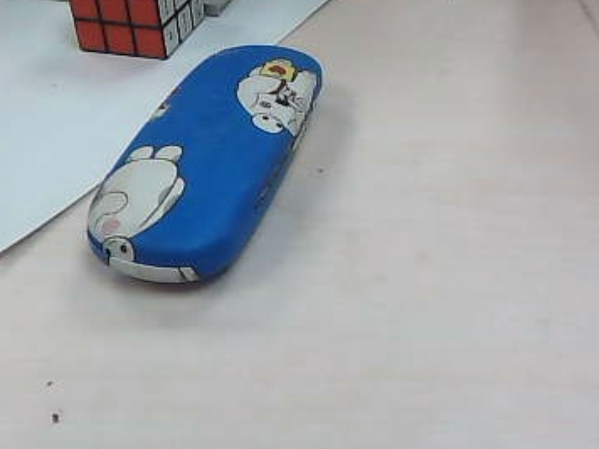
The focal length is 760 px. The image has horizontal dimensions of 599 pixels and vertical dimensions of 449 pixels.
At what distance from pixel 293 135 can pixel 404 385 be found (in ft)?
0.402

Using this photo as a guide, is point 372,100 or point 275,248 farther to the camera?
point 372,100

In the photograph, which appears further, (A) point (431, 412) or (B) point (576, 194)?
(B) point (576, 194)

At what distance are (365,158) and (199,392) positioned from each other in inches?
5.65

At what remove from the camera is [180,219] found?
26.6cm

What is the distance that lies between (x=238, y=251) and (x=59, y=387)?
7.8 centimetres

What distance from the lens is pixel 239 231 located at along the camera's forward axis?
273 mm

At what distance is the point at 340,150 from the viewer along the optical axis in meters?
0.346

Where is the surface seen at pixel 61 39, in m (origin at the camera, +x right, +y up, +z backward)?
(-0.143, 0.112, -0.454)

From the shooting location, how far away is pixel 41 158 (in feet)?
1.151

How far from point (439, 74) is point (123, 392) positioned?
0.787 ft

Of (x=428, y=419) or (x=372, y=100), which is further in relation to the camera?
(x=372, y=100)

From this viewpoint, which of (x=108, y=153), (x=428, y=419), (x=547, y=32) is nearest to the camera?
(x=428, y=419)

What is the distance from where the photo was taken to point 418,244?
0.294 m

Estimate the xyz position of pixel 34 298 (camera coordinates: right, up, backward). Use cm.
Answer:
(-9.8, -2.7, -27.7)

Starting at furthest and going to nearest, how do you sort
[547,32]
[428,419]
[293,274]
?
1. [547,32]
2. [293,274]
3. [428,419]

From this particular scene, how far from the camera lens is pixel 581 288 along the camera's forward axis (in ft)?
0.893

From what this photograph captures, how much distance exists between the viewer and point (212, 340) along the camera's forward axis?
0.257 metres

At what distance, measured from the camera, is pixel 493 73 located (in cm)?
39.5

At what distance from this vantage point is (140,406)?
23.6cm

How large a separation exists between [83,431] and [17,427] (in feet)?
0.070

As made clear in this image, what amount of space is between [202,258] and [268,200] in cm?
5.5

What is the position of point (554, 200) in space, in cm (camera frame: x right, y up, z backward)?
(10.0, 0.9, -31.1)
